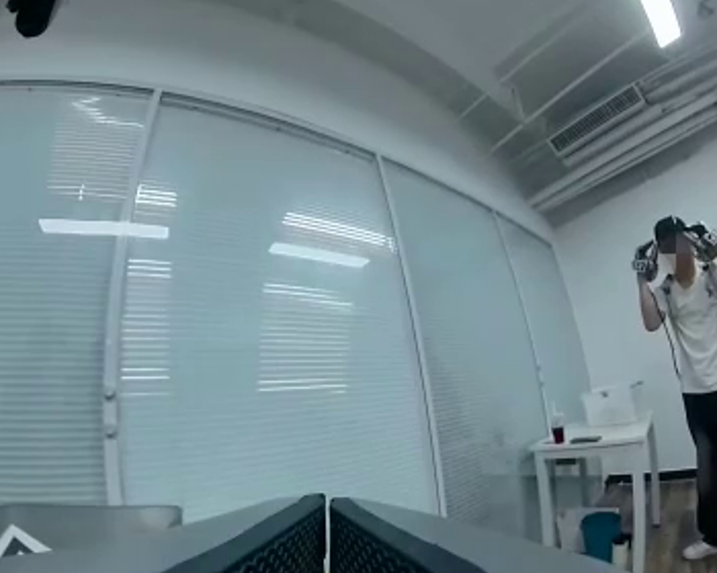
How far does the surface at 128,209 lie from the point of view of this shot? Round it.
32in
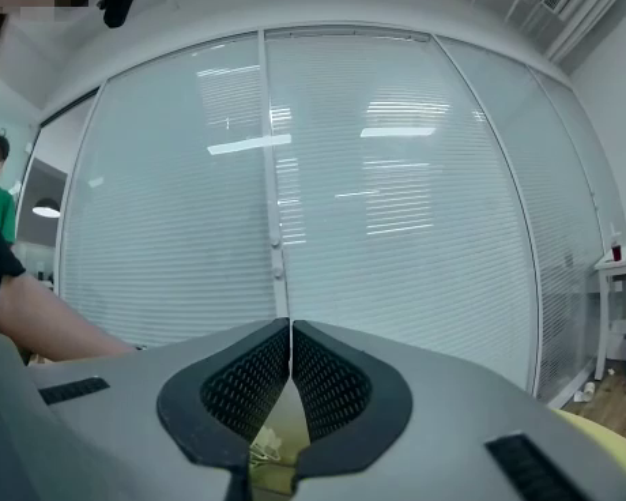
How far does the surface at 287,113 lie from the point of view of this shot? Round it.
28in
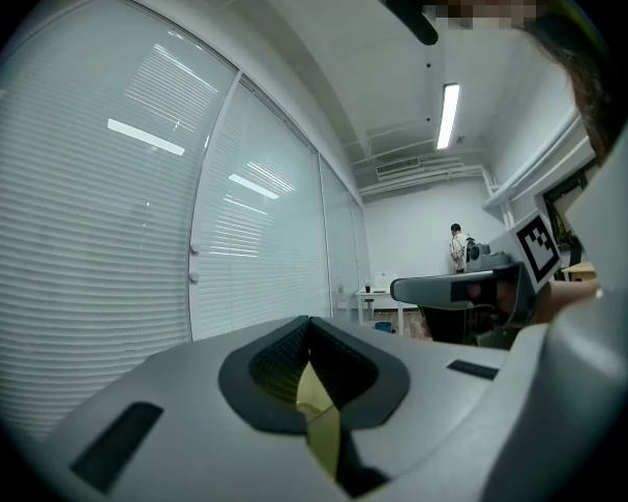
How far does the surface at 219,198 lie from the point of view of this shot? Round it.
22in
